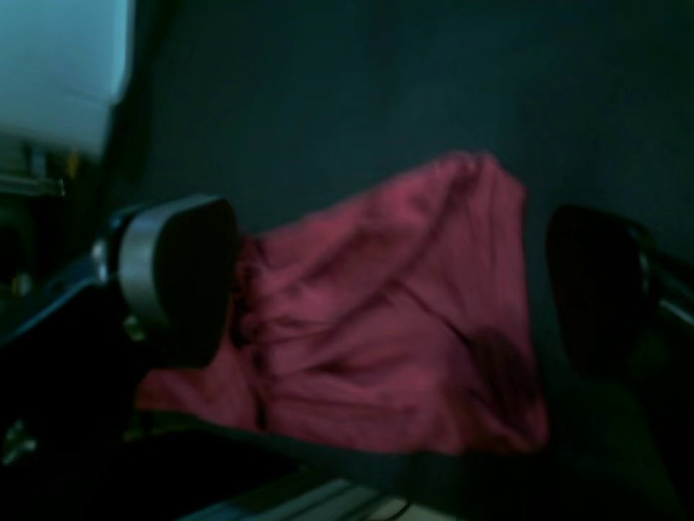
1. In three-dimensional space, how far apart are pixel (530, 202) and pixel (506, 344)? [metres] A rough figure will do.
0.07 metres
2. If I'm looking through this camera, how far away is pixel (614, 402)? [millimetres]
158 millimetres
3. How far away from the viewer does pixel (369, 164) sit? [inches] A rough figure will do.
11 inches
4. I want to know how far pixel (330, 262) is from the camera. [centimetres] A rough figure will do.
29 centimetres
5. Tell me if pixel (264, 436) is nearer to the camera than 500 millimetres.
yes
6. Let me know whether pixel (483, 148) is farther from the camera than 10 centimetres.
yes
